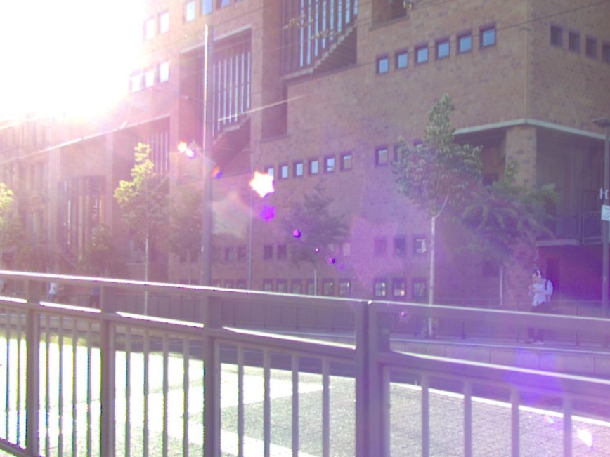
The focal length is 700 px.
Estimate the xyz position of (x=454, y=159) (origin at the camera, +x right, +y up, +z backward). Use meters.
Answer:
(3.56, 1.60, -16.56)

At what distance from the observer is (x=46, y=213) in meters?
60.5

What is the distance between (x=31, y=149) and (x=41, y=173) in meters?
2.92

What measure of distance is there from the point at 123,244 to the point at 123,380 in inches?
1918

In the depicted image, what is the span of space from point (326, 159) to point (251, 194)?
6.31 m

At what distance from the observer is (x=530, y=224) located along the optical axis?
81.7 feet

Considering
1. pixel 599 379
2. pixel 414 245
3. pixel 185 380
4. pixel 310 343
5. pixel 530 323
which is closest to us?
pixel 185 380

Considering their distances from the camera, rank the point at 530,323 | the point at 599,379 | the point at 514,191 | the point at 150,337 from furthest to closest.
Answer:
the point at 514,191 > the point at 150,337 > the point at 530,323 > the point at 599,379

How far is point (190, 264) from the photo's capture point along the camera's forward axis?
40.7 meters

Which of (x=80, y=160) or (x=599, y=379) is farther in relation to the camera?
(x=80, y=160)

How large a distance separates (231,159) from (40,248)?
1648 centimetres

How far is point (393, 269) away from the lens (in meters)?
33.4

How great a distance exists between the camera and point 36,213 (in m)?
61.5

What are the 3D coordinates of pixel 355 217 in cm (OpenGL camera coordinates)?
(262, 50, -3563)

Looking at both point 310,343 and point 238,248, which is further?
point 238,248

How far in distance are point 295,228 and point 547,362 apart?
22.2 meters

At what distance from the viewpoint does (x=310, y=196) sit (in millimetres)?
38103

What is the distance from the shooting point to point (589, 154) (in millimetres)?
32987

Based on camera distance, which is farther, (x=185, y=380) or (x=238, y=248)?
(x=238, y=248)

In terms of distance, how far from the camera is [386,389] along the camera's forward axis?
9.75 m

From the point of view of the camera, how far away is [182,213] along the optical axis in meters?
46.7

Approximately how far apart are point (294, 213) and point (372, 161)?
517cm

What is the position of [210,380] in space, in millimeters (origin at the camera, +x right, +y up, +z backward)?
(-856, -1349, -6423)
